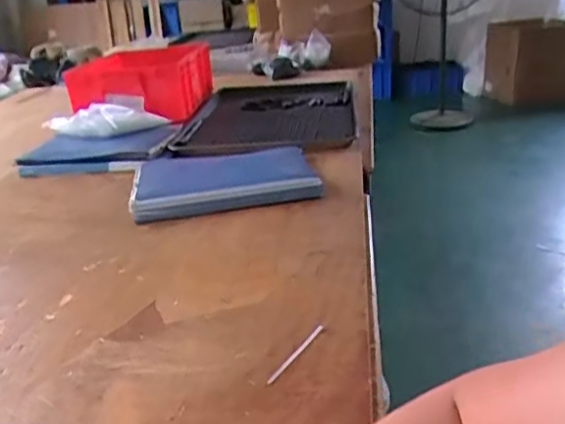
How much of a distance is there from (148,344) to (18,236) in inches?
15.34

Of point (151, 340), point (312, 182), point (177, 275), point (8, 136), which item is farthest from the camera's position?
point (8, 136)

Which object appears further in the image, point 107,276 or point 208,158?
point 208,158

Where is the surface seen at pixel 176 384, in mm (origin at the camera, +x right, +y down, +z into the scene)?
(-104, 167, 573)

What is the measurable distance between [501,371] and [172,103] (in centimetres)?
121.9

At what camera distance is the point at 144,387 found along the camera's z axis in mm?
570

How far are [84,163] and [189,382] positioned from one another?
76.0cm

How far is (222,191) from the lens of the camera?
973 millimetres

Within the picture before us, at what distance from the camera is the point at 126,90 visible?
4.625 ft

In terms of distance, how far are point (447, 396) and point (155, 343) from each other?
0.366 m

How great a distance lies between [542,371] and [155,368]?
39.7cm

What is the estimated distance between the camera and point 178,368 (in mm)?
594

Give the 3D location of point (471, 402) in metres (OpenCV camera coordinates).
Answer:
(0.111, 0.112, 0.346)

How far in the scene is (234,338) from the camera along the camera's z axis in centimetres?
62.9

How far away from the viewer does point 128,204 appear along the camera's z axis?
0.951 meters

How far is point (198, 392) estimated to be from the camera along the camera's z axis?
21.95 inches

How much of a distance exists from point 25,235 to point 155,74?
618 millimetres

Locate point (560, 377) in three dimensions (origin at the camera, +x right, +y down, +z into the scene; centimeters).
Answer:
(14.0, 8.3, 29.6)

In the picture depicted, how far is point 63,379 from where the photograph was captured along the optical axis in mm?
588

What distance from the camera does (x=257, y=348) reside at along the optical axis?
2.010 feet

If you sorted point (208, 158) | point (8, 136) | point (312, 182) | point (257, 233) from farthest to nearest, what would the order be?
point (8, 136)
point (208, 158)
point (312, 182)
point (257, 233)

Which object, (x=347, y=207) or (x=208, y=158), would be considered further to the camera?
(x=208, y=158)

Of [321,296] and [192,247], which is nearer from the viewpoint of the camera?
[321,296]
